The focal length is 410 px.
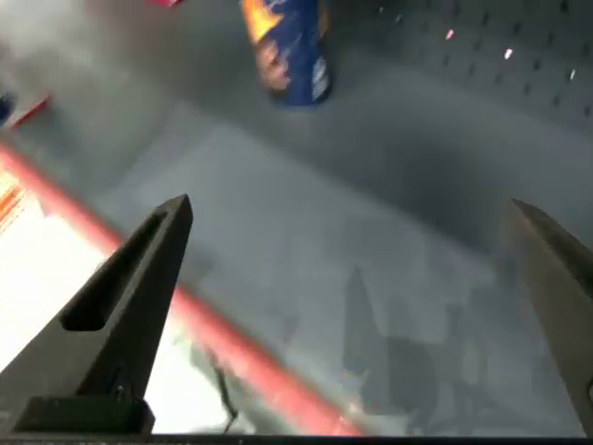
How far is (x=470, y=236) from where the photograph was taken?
0.315 m

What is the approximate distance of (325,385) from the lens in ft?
0.927

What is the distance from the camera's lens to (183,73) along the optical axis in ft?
1.509

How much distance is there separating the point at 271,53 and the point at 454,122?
18.0 cm

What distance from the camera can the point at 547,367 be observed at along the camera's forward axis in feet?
0.869

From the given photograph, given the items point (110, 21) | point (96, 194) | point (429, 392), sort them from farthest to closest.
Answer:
point (110, 21) > point (96, 194) > point (429, 392)

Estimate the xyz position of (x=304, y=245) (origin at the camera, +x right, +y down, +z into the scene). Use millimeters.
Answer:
(7, 19, 333)

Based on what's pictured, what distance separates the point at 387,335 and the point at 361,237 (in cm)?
8.1

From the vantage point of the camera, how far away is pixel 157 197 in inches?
14.84

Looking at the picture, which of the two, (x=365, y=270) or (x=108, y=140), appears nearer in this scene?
(x=365, y=270)

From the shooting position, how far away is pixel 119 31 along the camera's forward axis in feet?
1.714

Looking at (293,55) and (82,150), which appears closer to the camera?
(293,55)

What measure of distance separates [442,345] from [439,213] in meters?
0.108

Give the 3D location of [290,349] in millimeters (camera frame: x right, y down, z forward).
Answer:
(-4, 94, 297)

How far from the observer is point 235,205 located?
0.360m

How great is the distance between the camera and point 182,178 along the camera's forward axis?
15.09 inches

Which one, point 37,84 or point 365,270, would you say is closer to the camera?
point 365,270

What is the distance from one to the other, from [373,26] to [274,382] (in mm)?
335

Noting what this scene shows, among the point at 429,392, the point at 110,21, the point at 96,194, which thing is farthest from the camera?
the point at 110,21

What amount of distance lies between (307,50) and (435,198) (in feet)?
0.538

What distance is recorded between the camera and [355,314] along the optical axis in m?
0.301

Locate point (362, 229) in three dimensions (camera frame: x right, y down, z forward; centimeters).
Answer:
(5.5, 0.6, 33.2)

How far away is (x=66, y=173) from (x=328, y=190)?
26.5 cm
